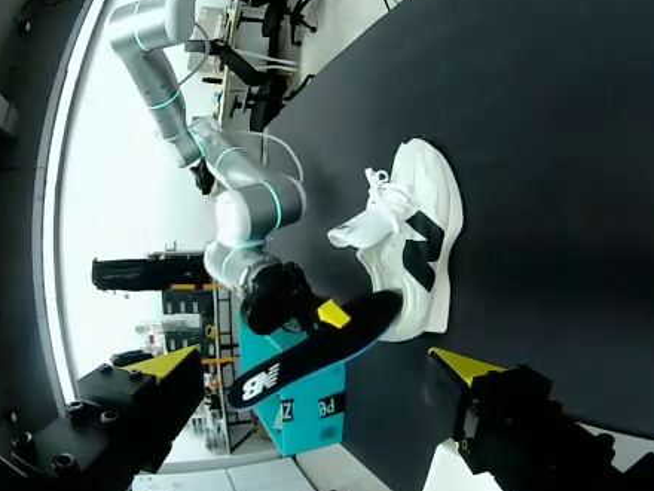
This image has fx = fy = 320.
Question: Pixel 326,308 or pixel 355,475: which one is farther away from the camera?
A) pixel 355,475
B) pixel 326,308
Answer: A

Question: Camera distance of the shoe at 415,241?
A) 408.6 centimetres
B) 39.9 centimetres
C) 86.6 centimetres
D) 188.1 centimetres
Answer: B

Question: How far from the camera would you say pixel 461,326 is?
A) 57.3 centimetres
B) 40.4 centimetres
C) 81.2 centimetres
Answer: B

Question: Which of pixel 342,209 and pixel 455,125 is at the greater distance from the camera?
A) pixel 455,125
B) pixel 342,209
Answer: B

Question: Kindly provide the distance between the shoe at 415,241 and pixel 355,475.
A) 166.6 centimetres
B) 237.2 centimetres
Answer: B

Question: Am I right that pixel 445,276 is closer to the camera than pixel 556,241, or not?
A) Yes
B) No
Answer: B

